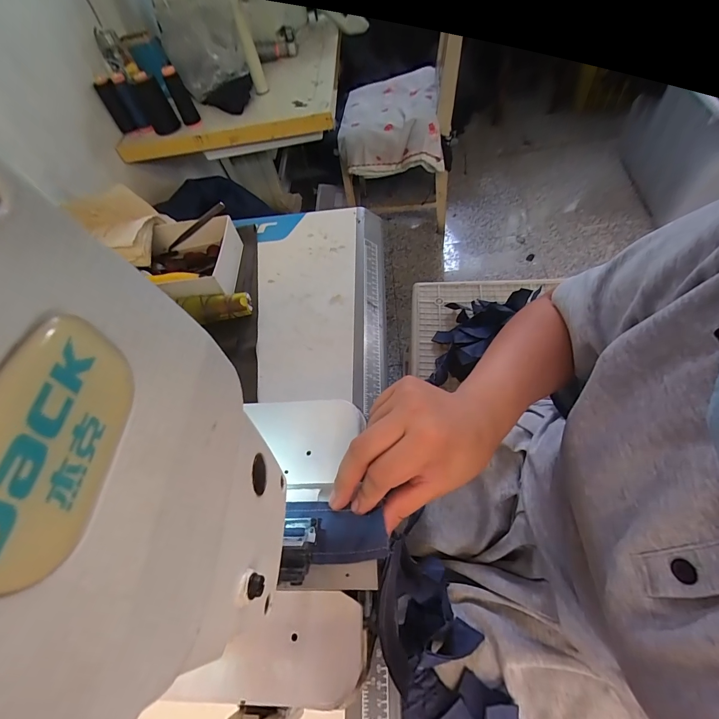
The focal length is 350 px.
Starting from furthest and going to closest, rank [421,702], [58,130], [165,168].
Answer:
[165,168] → [58,130] → [421,702]

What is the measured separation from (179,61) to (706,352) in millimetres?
1106

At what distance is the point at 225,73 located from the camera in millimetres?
809

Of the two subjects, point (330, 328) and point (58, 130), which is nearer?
point (330, 328)

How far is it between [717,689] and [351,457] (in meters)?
0.227

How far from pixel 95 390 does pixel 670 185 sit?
70.09 inches

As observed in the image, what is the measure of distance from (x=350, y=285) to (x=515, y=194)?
59.71 inches

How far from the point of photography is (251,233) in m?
0.581

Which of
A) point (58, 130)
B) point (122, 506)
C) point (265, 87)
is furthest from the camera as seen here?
point (265, 87)

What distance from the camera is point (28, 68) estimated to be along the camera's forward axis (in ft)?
2.054

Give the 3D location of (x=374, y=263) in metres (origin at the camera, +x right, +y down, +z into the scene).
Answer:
(0.023, -0.147, 0.540)

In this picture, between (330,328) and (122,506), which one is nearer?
(122,506)

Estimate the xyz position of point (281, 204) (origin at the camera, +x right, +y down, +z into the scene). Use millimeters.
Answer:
(-254, -504, 1145)

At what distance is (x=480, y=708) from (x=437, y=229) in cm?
163.0

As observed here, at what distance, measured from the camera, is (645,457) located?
0.782 ft

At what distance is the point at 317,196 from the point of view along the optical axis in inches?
69.98

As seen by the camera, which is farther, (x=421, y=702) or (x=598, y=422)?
(x=421, y=702)

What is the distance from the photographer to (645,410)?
0.785 ft

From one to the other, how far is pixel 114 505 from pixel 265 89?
1047 millimetres

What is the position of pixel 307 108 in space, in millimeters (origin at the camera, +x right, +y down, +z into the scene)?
(-121, -582, 818)

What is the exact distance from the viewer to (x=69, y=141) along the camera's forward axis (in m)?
0.714

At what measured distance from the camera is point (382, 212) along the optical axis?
1603 mm

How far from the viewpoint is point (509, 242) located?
5.158ft
